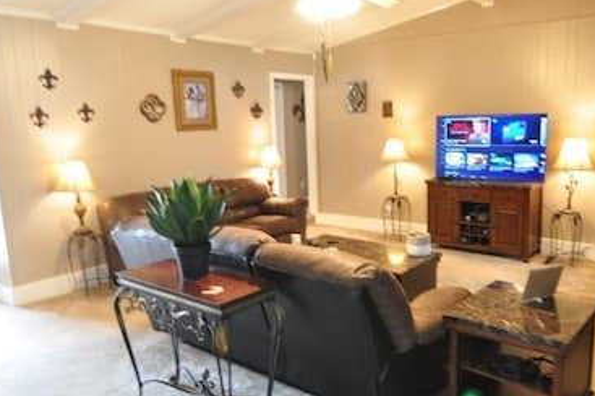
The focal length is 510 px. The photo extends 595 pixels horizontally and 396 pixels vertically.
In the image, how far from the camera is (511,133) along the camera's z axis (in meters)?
5.34

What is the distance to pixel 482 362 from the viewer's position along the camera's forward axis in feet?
8.08

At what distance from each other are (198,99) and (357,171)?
235cm

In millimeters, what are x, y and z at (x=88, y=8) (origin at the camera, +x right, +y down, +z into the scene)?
(-1758, -1611, 4600)

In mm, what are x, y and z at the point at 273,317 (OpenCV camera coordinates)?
(-111, 602, 2567)

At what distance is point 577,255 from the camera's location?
17.3 ft

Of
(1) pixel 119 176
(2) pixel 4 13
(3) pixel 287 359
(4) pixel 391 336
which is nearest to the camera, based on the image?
(4) pixel 391 336

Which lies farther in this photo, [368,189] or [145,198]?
[368,189]

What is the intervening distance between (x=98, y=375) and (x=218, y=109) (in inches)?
145

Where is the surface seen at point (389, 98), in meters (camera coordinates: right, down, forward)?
(1.24, -1.31, 6.59)

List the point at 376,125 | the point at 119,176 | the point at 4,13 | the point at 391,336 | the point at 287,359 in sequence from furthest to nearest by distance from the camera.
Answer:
the point at 376,125
the point at 119,176
the point at 4,13
the point at 287,359
the point at 391,336

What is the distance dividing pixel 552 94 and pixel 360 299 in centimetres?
419

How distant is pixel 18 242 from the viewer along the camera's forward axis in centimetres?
477

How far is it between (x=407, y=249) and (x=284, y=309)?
5.22ft

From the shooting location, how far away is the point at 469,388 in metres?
2.51

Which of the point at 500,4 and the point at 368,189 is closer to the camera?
the point at 500,4

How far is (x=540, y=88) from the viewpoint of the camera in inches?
210

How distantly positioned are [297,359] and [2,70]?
11.9 ft

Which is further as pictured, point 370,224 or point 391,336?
point 370,224

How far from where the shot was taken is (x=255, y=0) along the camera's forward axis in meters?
4.98

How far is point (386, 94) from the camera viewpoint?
6.62 metres

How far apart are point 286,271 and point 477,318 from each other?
95 cm

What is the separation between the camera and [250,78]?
657cm
